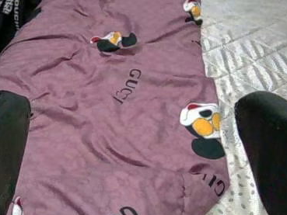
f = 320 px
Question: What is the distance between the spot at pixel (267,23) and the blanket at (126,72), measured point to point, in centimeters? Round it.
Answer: 53 centimeters

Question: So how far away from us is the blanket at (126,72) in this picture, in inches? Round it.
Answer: 26 inches

